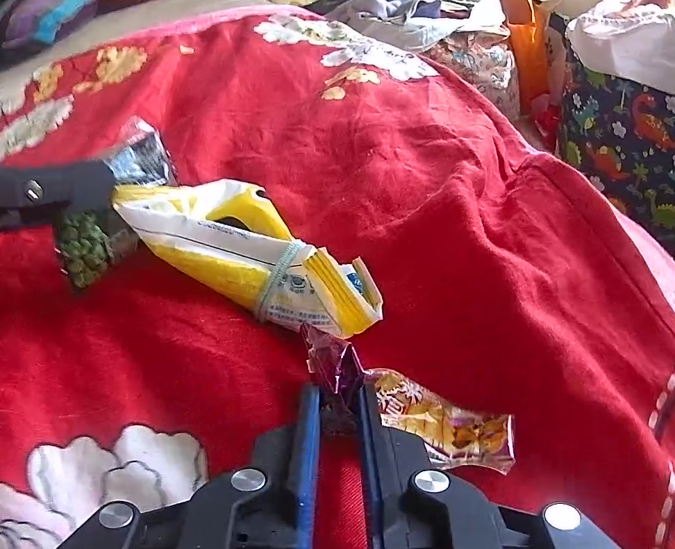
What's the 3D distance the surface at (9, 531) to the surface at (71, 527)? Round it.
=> 1 inch.
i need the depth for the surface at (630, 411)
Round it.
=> 4 inches.
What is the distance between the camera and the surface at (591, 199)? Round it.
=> 6 inches.
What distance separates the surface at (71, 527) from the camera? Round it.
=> 4 inches.
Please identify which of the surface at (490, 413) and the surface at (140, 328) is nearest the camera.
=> The surface at (490, 413).
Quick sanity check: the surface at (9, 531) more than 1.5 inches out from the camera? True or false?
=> True.
